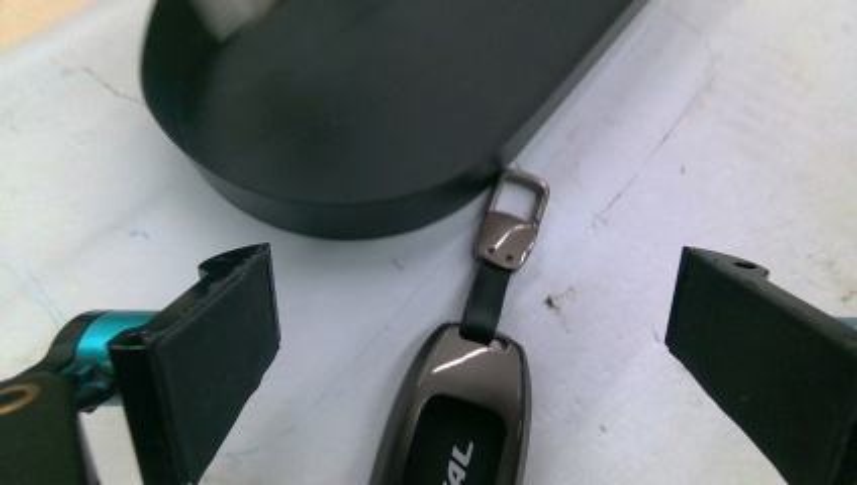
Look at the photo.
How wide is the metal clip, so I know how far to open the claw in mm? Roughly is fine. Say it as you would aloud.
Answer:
nineteen millimetres
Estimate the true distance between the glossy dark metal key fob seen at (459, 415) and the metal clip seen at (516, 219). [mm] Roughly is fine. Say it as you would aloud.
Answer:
seventy-four millimetres
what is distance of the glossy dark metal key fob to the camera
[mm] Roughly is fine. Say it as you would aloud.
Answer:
one hundred twenty-five millimetres
